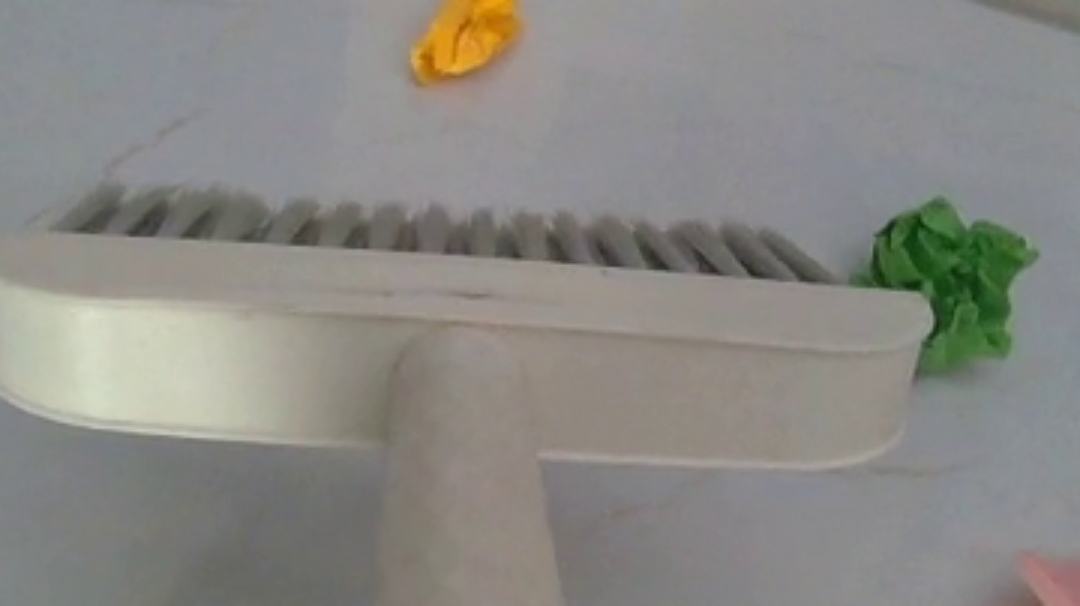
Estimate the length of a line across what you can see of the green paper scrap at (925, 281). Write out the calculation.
True size ≈ 4.7 cm
Edge pixels: (872, 256), (1005, 319)
Size in pixels = √((1005 - 872)² + (319 - 256)²) = 147 px
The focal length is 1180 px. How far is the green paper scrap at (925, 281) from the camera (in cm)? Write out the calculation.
Depth = focal length · true size / size in pixels = 1180 · 4.7 / 147 = 37.7 cm
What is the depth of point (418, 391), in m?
0.16
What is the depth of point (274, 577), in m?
0.30
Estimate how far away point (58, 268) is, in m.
0.18
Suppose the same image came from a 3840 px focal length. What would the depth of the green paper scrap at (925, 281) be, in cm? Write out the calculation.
Depth = focal length · true size / size in pixels = 3840 · 4.7 / 147 = 122.8 cm
